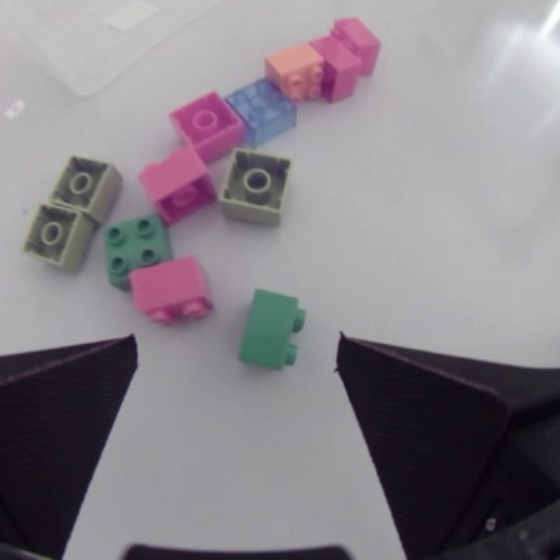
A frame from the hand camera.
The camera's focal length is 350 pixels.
Q1. Width across the green duplo brick at 271,329, please.
A) 9.0 centimeters
B) 3.2 centimeters
C) 1.9 centimeters
D) 5.4 centimeters
A1. C

Q2. How far does the green duplo brick at 271,329 extend at its longest?
A) 6.5 centimeters
B) 13.7 centimeters
C) 3.1 centimeters
D) 1.5 centimeters
A2. C

